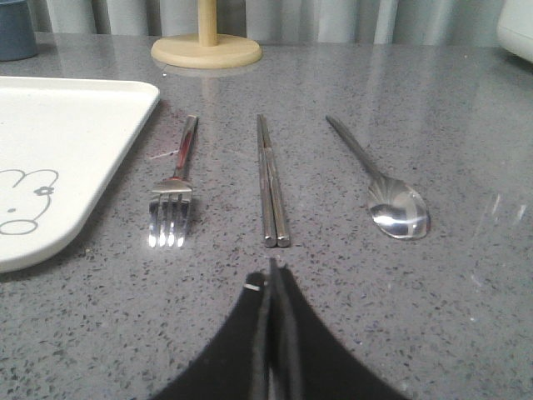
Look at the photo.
For this frame, decide whether the end effector is aligned with the spoon at (x=387, y=192) to within 4 cm. Answer: Nope
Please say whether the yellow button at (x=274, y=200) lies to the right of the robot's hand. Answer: I can't see the yellow button here.
How much lateral travel brings the tool tip in line with the fork at (x=173, y=195)? Round it. Answer: Left 6 cm
